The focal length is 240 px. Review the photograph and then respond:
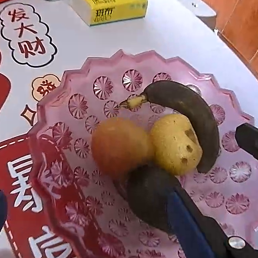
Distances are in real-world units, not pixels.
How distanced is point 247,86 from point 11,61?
1.450ft

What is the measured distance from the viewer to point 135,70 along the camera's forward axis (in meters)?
0.312

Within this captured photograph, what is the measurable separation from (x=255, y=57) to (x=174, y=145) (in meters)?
1.755

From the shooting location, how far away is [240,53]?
1732 millimetres

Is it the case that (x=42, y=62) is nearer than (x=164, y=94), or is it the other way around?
(x=164, y=94)

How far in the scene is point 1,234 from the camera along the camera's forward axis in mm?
214

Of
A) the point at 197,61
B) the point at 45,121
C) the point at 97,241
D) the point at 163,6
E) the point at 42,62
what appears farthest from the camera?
the point at 163,6

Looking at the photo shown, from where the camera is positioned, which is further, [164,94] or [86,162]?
[164,94]

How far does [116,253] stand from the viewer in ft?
0.627

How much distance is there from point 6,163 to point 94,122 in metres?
0.118

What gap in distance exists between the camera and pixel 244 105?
413 millimetres

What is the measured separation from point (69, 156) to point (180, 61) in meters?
0.193

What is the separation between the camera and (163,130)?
0.264 metres

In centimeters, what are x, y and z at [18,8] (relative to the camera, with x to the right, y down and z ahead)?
(-22.0, -25.7, 42.2)

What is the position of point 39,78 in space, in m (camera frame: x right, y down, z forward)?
(-0.132, -0.075, 0.335)

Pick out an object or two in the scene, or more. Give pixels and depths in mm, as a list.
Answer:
- dark avocado-like fruit (151, 201): 227 mm
- blackened banana (192, 116): 297 mm
- red-orange apple (119, 147): 232 mm
- yellow pear (176, 149): 254 mm
- pink scalloped plastic tray (239, 186): 268 mm

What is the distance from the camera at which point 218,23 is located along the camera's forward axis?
1783 mm

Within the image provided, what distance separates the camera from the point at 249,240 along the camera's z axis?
0.208 m
